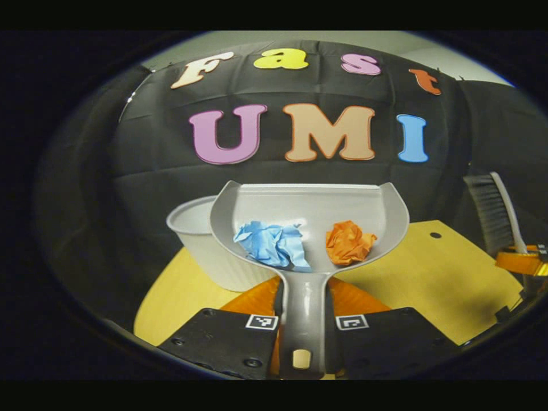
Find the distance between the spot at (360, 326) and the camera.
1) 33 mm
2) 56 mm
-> 2)
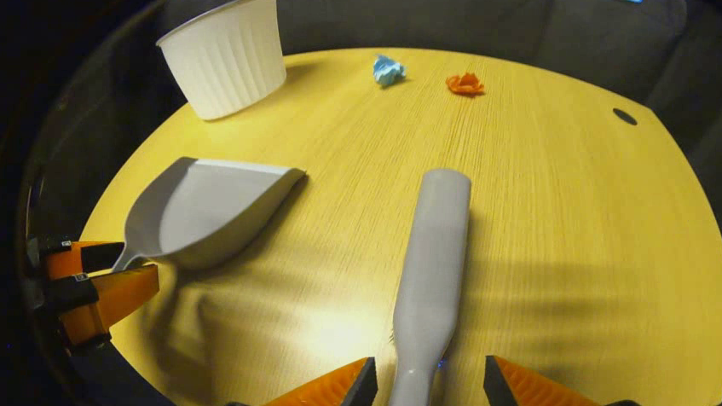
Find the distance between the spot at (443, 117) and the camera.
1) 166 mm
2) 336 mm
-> 2)
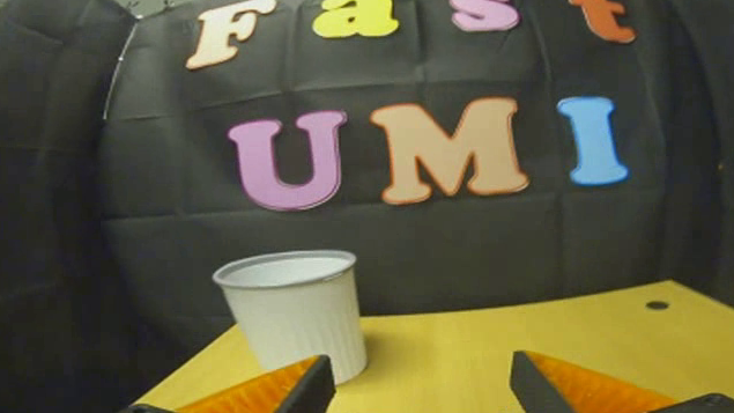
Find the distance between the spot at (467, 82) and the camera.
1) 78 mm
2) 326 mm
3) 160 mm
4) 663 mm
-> 4)
